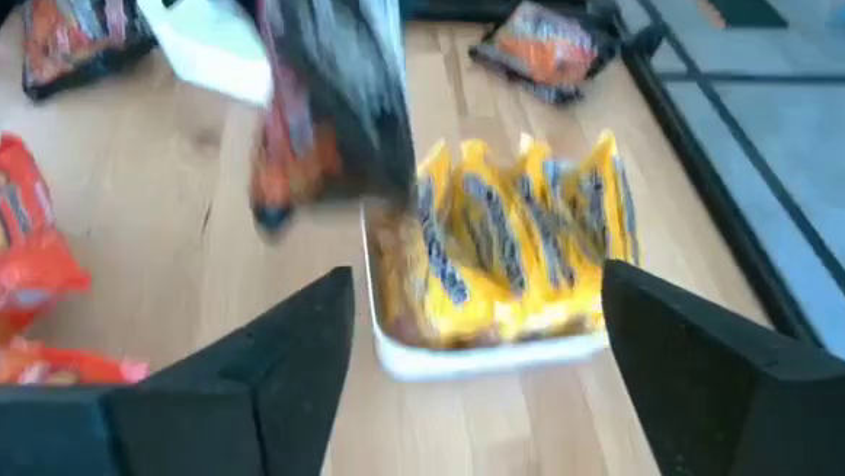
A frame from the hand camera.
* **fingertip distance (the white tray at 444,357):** 20cm
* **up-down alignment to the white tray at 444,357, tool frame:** 14cm down
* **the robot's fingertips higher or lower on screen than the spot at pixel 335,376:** higher
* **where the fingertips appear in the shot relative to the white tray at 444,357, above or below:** above
